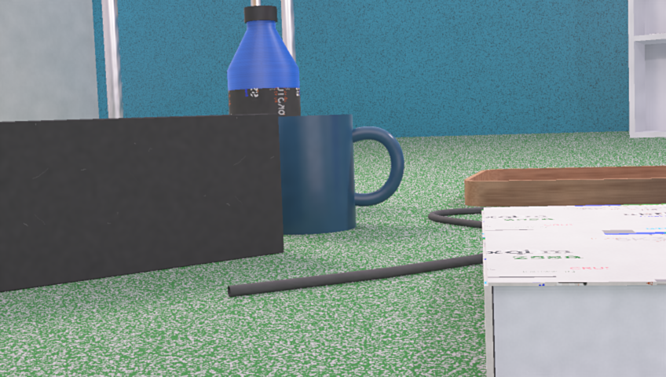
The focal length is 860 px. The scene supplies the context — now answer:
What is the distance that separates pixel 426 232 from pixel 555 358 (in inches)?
13.56

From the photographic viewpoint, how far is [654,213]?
1.254 ft

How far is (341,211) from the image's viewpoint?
1.991 feet

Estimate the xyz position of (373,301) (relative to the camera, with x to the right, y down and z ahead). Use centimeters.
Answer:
(1.7, 4.9, 36.9)

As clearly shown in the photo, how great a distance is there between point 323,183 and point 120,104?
130.0cm

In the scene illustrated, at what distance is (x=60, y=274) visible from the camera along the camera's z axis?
43.9 cm

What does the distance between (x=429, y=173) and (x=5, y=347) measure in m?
0.920

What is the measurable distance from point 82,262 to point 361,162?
3.872 ft

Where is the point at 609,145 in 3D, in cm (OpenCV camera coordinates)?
(62.2, -9.6, 192.9)

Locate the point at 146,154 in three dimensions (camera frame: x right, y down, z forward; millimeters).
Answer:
(-101, -18, 463)

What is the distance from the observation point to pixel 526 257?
278mm

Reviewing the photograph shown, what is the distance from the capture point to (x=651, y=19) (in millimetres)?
2521

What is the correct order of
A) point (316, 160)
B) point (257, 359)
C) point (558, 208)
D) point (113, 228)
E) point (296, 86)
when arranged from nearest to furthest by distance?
1. point (257, 359)
2. point (558, 208)
3. point (113, 228)
4. point (316, 160)
5. point (296, 86)

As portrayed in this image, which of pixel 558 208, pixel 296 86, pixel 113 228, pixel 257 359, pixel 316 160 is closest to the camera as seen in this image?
pixel 257 359

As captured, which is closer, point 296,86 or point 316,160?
point 316,160

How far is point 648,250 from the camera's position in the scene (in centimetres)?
28.3

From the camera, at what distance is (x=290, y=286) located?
0.399 metres

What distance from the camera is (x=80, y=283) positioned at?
0.441 metres

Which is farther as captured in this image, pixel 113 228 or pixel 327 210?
pixel 327 210

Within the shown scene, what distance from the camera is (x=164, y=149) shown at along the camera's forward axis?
0.469m

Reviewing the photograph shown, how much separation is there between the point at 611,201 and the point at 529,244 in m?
0.431

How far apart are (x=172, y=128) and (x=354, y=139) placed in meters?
0.183

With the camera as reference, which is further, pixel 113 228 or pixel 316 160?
pixel 316 160
